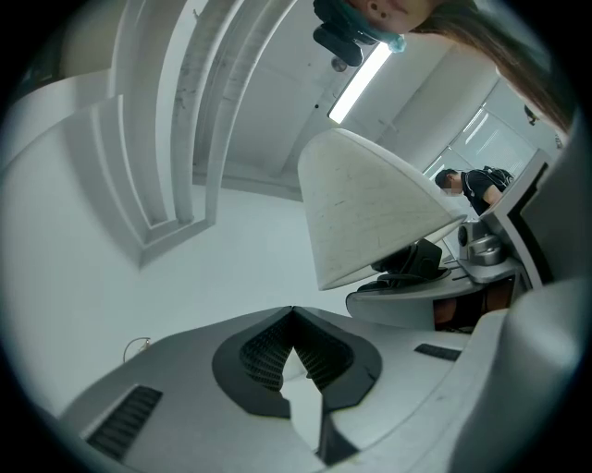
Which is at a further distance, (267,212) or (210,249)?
(267,212)

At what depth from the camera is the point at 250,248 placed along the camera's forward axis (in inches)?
47.07

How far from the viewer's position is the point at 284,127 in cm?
191.2

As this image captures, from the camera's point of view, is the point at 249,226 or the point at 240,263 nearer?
the point at 240,263

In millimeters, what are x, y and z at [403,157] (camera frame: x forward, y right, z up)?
(2323, 2313, 1697)

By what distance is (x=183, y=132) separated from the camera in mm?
496

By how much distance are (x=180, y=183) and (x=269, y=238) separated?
0.890 metres

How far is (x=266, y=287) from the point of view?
41.07 inches

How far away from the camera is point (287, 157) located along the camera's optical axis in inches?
93.28

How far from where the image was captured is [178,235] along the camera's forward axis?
932 mm

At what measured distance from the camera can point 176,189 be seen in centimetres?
74.3

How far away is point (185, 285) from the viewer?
2.489 ft

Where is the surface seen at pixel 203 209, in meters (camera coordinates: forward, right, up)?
(1.192, -0.906, 0.259)

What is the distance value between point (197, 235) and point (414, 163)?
3.812 meters

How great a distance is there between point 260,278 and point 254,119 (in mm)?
2253

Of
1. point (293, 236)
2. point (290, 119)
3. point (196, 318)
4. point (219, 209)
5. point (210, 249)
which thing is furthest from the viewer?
point (290, 119)

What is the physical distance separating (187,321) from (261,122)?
2560 millimetres
